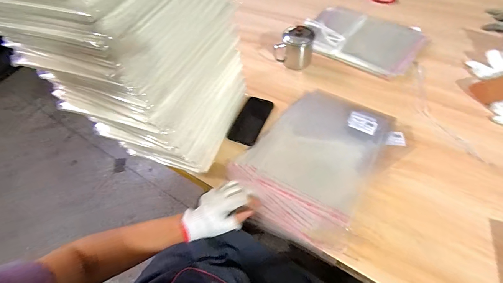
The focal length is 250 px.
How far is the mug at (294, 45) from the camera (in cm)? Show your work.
Opposite edges: (295, 25), (295, 70)
Real size across the view: about 13.4 cm
Size in the image = 70 - 25 = 45 px
Depth = focal length * real size / size in the image = 250 * 13.4 / 45 = 74.4 cm
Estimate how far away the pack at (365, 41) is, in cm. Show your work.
Opposite edges: (304, 22), (416, 57)
Real size across the view: about 36.7 cm
Size in the image = sqrt((416 - 304)^2 + (57 - 22)^2) = 117 px
Depth = focal length * real size / size in the image = 250 * 36.7 / 117 = 78.4 cm
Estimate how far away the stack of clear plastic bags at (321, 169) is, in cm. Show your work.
Opposite edges: (332, 94), (274, 232)
Real size across the view: about 34.8 cm
Size in the image = sqrt((332 - 274)^2 + (232 - 94)^2) = 150 px
Depth = focal length * real size / size in the image = 250 * 34.8 / 150 = 58.0 cm
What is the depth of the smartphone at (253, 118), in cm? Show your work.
Opposite edges: (261, 99), (238, 142)
Real size across the view: about 13.1 cm
Size in the image = sqrt((261 - 238)^2 + (142 - 99)^2) = 49 px
Depth = focal length * real size / size in the image = 250 * 13.1 / 49 = 66.8 cm
